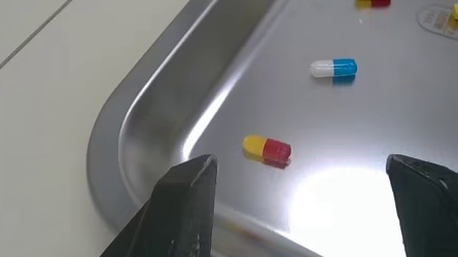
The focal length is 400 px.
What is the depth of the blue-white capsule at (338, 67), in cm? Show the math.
Actual size ≈ 1.9 cm
Edges: (310, 67), (356, 67)
Size in pixels = 356 − 310 = 46 px
Depth = focal length × actual size ÷ size in pixels = 400 × 1.9 ÷ 46 = 16.5 cm
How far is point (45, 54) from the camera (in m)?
0.185
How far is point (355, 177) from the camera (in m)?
0.147
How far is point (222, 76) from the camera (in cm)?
16.8
